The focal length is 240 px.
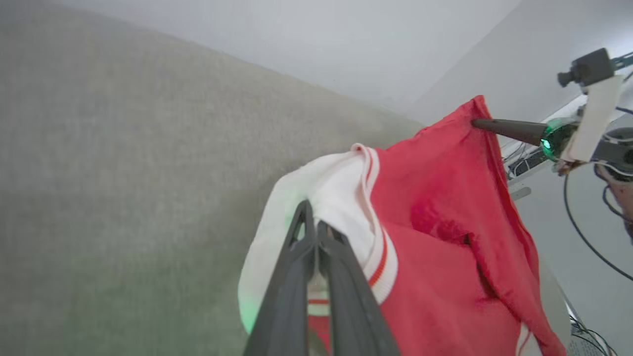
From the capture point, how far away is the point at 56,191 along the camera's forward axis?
125 mm

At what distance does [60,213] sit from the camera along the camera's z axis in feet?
0.40

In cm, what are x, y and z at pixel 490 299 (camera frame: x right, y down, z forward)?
(21.0, 15.5, 28.4)

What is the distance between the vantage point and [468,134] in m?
0.33

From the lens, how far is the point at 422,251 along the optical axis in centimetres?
23.6

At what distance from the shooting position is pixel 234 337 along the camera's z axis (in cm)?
13.0

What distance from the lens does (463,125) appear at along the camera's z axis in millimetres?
320

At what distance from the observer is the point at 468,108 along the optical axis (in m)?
0.33

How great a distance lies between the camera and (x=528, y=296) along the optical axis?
0.916 ft

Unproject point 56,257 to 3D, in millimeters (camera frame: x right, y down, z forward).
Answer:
(-126, 42, 111)

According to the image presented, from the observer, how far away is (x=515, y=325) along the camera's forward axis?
10.81 inches

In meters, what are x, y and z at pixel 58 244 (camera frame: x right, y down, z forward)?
(-0.128, 0.037, 0.114)
